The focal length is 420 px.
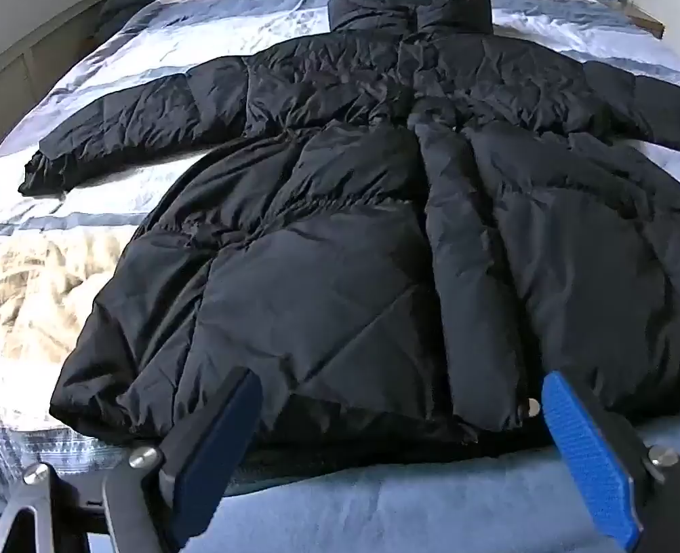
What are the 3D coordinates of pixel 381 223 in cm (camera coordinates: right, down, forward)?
(2.7, -3.4, 27.0)

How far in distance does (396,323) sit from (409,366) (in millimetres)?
24

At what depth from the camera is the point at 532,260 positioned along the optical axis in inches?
9.44

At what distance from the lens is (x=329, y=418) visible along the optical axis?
198mm

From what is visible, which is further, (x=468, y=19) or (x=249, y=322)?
(x=468, y=19)

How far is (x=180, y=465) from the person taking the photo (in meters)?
0.074

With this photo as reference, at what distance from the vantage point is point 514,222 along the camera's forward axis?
0.263 metres

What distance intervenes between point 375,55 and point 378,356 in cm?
50.3

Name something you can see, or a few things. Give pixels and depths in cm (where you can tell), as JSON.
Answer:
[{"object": "long black puffer coat", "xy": [409, 222], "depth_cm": 27.1}, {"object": "bed", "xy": [2, 290]}]

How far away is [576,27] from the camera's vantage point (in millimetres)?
824

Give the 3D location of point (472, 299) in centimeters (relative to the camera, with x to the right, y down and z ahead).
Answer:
(7.2, 1.3, 22.1)

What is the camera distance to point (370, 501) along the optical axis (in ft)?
0.766

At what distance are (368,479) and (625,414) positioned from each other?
0.167 m

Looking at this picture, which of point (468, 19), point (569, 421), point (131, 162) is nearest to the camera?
point (569, 421)

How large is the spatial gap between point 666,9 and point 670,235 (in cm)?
206.0

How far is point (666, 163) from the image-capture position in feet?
1.358

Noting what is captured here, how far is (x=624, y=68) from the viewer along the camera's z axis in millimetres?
624
